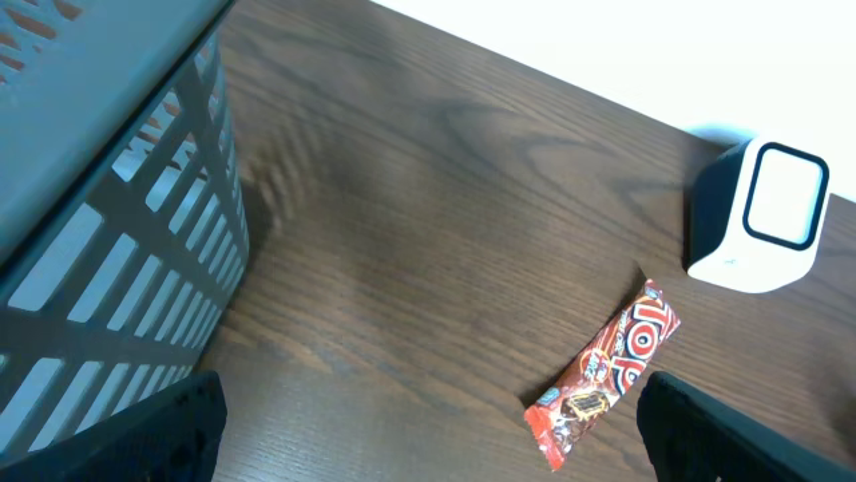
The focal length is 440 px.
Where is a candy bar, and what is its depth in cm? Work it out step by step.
Pixel: (605, 375)
Edge pixels: (537, 445), (664, 301)
Apparent size = √((664 − 537)² + (445 − 301)²) = 192 px
Physical size ≈ 16.3 cm
Distance = focal length × physical size / apparent size = 440 × 16.3 / 192 = 37.4 cm
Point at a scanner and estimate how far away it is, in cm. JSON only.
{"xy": [756, 221], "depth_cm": 36.4}
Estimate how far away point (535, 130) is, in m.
0.431
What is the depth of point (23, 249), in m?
0.083
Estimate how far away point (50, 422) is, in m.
0.143
